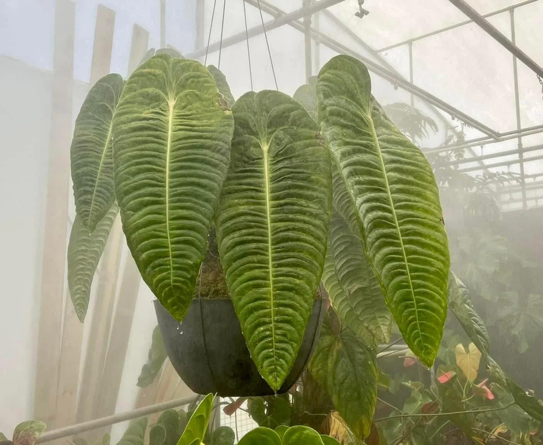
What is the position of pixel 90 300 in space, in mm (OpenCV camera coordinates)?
(-632, 274, 1520)

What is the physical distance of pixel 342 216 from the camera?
0.71 metres

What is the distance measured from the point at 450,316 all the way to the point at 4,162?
71.8 inches

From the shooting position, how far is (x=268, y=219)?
0.51 metres

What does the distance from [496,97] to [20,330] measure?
2.12 meters

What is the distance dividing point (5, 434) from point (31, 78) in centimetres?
107

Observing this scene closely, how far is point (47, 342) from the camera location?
1.34 m

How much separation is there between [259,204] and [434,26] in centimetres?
191

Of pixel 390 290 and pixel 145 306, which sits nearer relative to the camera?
pixel 390 290

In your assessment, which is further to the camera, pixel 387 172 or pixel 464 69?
pixel 464 69

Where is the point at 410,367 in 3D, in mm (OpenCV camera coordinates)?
(660, 689, 2057)

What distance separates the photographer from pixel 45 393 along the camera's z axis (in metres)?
1.33

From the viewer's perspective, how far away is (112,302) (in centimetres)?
157

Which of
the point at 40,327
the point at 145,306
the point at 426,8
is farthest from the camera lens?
the point at 426,8

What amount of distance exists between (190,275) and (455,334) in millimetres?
1828

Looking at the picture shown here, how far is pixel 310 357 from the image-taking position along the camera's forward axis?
27.5 inches

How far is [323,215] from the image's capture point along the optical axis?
507 mm

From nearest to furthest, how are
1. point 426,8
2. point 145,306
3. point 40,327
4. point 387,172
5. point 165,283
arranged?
point 165,283, point 387,172, point 40,327, point 145,306, point 426,8

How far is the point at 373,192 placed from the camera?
482 mm

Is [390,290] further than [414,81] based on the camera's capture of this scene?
No

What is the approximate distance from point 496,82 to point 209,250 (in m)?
1.86

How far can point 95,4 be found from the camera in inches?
59.7

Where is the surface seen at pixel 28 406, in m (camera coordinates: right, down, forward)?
(-0.72, 0.55, 1.30)
